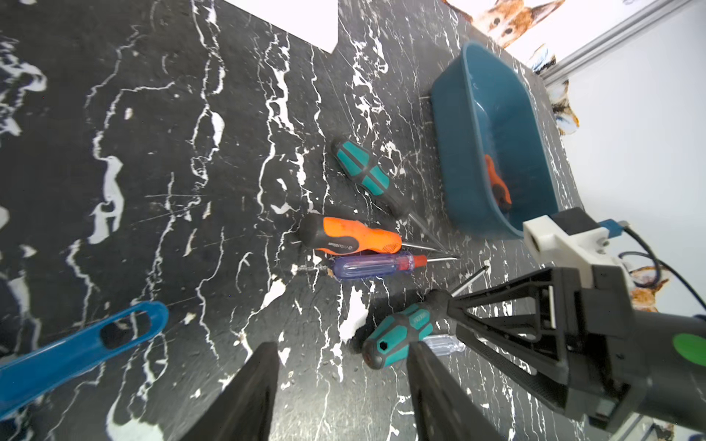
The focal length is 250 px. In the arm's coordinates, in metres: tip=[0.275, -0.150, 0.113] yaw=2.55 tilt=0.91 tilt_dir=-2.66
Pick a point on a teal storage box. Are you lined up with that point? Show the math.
Teal storage box: pixel (491, 85)
Going straight down, the gripper lands at: (271, 328)
Offset right in the picture ≈ 0.305 m
Offset up in the picture ≈ 0.317 m
Picture right, in the arm's axes = (cos(yaw), sin(yaw)) = (cos(2.55), sin(2.55)) = (-0.830, 0.558)
Picture up, in the arm's axes = (-sin(yaw), cos(yaw)) = (-0.558, -0.830)
Move = offset right * picture right + offset up * picture up = 0.305 * (-0.830, 0.558) + 0.317 * (-0.558, -0.830) = (-0.430, -0.093) m
Goal = tip + move = (0.275, -0.150) + (-0.430, -0.093) = (-0.155, -0.243) m
Length of the move = sqrt((-0.430)^2 + (-0.093)^2) = 0.440 m
Lined up (within 0.02 m)? 0.440 >= 0.02, so no
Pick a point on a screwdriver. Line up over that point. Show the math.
Screwdriver: pixel (356, 158)
Going straight down, the gripper lands at: (271, 328)
Offset right in the picture ≈ 0.058 m
Offset up in the picture ≈ 0.133 m
Picture right, in the arm's axes = (cos(yaw), sin(yaw)) = (cos(2.55), sin(2.55)) = (-0.830, 0.558)
Picture up, in the arm's axes = (-sin(yaw), cos(yaw)) = (-0.558, -0.830)
Move = offset right * picture right + offset up * picture up = 0.058 * (-0.830, 0.558) + 0.133 * (-0.558, -0.830) = (-0.122, -0.078) m
Goal = tip + move = (0.275, -0.150) + (-0.122, -0.078) = (0.153, -0.228) m
Length of the move = sqrt((-0.122)^2 + (-0.078)^2) = 0.145 m
Lined up to begin with (within 0.02 m)? 0.145 >= 0.02, so no
